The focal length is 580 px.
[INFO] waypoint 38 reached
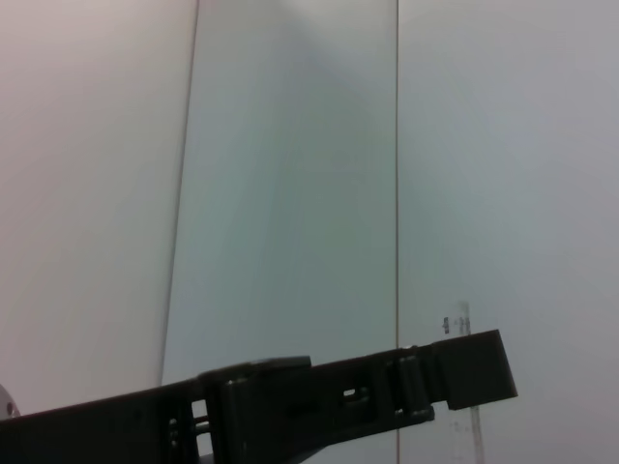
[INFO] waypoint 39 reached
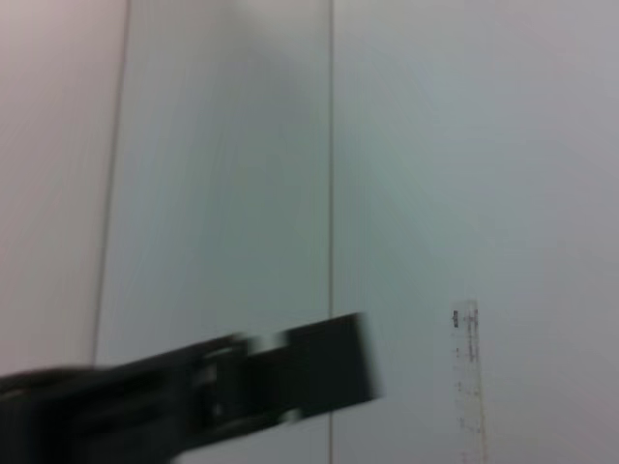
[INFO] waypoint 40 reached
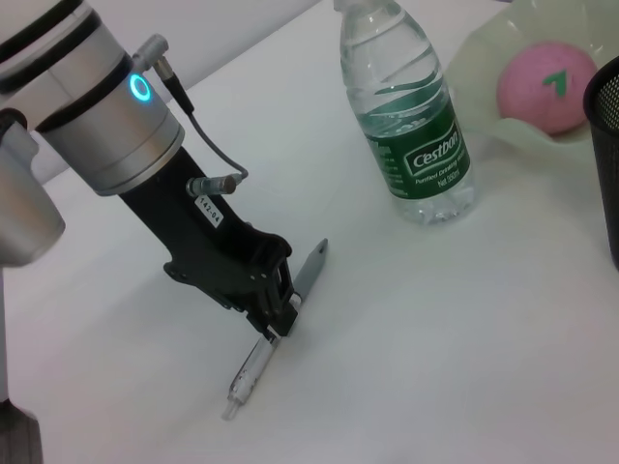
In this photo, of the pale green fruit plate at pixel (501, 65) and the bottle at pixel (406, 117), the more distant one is the pale green fruit plate.
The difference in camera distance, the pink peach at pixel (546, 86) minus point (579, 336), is 8.7 centimetres.
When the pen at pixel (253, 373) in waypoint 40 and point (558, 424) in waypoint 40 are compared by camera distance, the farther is the pen at pixel (253, 373) in waypoint 40.
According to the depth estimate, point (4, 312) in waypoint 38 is 71.0 centimetres from the camera.
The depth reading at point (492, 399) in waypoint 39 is 43.3 centimetres.
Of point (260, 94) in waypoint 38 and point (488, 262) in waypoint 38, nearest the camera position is point (488, 262) in waypoint 38.
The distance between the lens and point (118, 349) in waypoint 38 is 79.4 centimetres.
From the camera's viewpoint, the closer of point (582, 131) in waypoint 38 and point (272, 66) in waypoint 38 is point (582, 131) in waypoint 38.
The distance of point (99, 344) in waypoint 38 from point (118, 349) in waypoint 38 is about 2.7 centimetres.
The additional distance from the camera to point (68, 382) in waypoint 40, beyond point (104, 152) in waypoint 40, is 18.4 centimetres.
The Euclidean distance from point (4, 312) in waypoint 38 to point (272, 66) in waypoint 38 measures 46.0 centimetres.
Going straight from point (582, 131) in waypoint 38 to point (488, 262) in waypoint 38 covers 13.0 centimetres.
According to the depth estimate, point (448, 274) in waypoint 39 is 48.0 centimetres from the camera.
